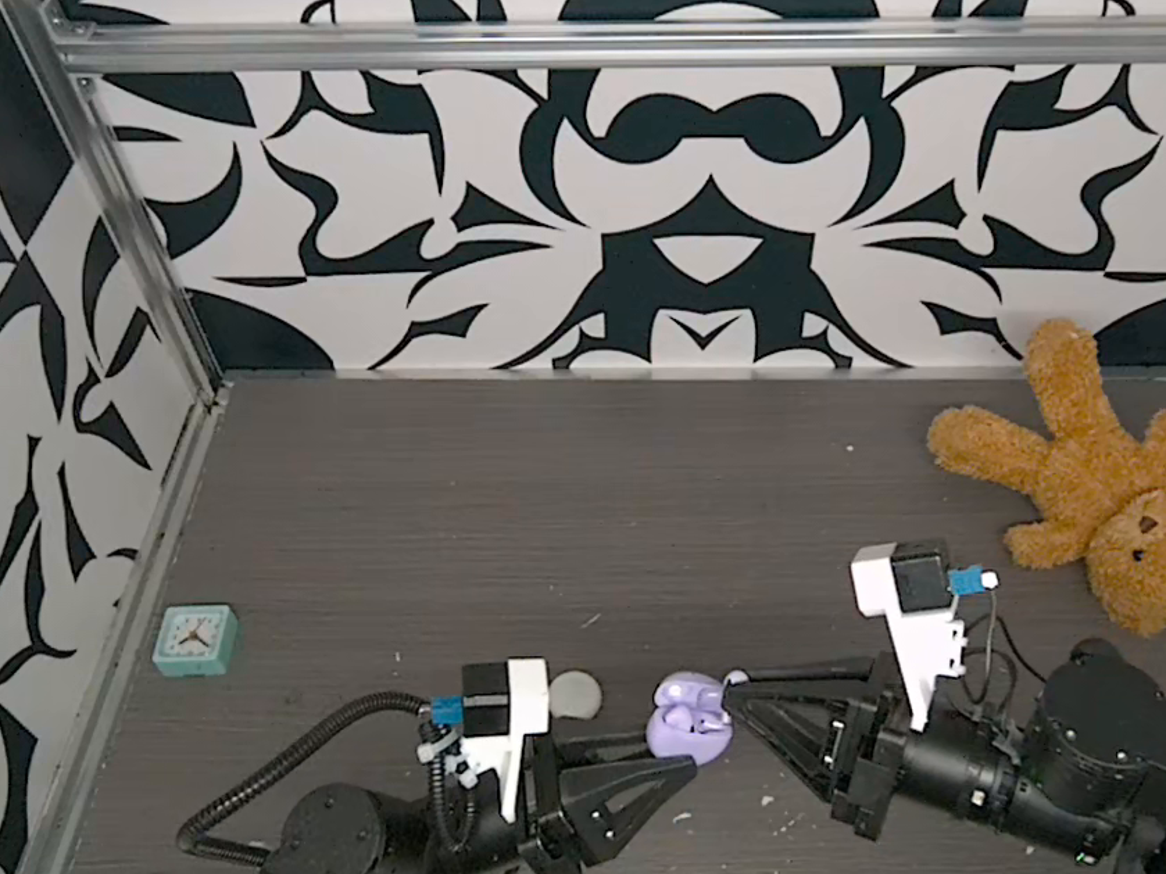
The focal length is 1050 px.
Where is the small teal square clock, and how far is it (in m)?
(200, 638), 0.990 m
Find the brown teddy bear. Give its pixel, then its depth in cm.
(1159, 557), 98.1 cm
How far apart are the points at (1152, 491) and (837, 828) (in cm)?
44.2
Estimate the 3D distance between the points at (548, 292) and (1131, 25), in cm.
63.4
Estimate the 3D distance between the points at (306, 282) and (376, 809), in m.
0.790
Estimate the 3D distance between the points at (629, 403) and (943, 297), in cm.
38.7
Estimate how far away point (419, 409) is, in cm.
123.2
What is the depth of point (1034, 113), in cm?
103.5
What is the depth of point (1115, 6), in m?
0.956
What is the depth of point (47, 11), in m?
0.923
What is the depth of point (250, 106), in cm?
101.9
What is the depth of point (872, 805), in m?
0.539
